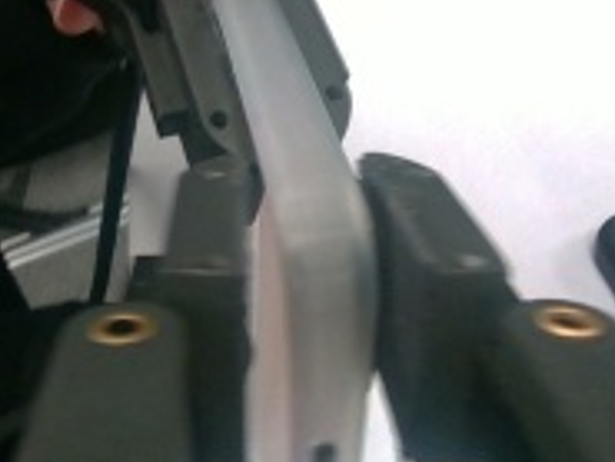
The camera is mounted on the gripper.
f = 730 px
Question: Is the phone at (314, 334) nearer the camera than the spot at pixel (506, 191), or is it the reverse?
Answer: phone at (314, 334)

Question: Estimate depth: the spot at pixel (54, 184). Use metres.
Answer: 1.532

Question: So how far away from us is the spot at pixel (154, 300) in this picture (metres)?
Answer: 0.073

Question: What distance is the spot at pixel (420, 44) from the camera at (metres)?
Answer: 0.383

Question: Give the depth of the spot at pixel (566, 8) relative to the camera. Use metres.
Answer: 0.364

